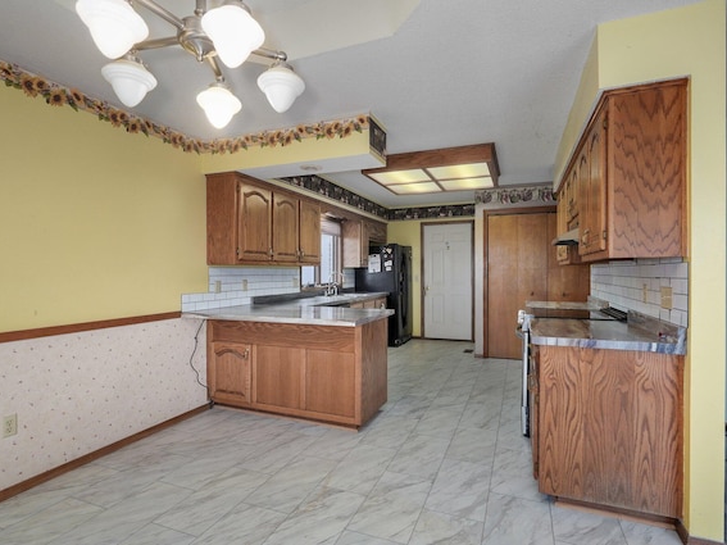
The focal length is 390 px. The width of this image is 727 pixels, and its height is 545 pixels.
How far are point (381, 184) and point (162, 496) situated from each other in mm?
3495

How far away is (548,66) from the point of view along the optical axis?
2139mm

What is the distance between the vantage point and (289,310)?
346cm

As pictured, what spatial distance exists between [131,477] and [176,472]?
0.83 feet

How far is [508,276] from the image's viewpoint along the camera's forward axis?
5.40 m

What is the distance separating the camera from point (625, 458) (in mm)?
1893

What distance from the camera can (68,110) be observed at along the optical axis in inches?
96.3

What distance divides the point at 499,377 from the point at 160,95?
4.18 m

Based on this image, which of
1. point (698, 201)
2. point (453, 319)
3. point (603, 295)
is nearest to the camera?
point (698, 201)

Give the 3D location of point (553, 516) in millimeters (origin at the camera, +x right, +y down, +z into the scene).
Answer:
(941, 1210, 1947)

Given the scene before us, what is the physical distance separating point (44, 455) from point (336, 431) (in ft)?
6.04

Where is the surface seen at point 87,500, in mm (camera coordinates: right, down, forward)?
(-1500, 1241, 2092)

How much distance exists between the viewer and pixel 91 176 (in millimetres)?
2585

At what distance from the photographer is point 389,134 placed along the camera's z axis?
3.20 meters

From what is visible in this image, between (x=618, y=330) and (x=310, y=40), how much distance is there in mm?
2330

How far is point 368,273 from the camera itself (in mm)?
6322

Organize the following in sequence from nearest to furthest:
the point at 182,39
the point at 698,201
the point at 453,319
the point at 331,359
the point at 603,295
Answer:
the point at 182,39, the point at 698,201, the point at 331,359, the point at 603,295, the point at 453,319

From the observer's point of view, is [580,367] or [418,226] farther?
[418,226]

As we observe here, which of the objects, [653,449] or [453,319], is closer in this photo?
[653,449]

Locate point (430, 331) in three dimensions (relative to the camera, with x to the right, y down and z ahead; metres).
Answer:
(1.16, 1.03, 6.81)

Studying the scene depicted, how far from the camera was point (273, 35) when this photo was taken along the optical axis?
2049 millimetres

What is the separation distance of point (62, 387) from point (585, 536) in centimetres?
299

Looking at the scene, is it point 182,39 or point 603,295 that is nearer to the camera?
point 182,39
